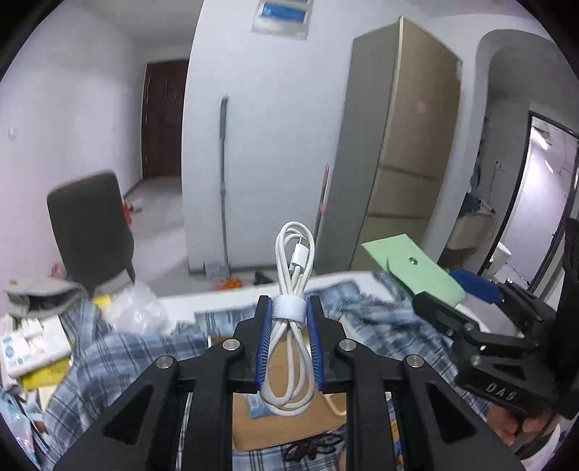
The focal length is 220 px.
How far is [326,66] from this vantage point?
100.3 centimetres

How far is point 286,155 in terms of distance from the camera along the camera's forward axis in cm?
125.9

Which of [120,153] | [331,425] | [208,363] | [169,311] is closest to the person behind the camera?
[208,363]

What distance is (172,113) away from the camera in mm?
2814

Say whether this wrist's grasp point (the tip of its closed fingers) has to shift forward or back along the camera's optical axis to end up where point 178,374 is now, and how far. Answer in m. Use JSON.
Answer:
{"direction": "back", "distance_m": 0.070}

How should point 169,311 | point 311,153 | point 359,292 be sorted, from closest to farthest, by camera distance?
point 169,311, point 359,292, point 311,153

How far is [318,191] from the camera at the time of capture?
1442 millimetres

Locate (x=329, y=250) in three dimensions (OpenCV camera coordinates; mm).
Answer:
(277, 42, 1503)

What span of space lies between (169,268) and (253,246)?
2.355 ft

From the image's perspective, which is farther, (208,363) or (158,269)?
(158,269)

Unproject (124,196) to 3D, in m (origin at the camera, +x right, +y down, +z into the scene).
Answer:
(-2.411, -0.698, 2.542)

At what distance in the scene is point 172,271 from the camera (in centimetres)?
154.7

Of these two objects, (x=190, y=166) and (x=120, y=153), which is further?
(x=120, y=153)

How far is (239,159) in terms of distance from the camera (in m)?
1.196

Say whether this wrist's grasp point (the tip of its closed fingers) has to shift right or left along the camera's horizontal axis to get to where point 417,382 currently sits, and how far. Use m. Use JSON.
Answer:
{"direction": "right", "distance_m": 0.041}

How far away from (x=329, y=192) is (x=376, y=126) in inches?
24.41

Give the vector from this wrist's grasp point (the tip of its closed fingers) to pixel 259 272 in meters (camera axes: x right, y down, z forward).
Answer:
(-0.219, 0.169, 1.498)

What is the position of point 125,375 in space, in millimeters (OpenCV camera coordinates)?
(-219, 174, 198)

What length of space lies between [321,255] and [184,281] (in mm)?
1030

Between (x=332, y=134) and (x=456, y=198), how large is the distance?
40.73 inches

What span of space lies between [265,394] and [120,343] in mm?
268

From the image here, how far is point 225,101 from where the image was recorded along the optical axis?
99.3 cm

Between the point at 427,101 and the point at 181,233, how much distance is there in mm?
2222

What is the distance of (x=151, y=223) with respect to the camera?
2.104 m

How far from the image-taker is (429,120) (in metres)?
0.825

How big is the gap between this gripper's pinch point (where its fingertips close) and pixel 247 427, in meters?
0.242
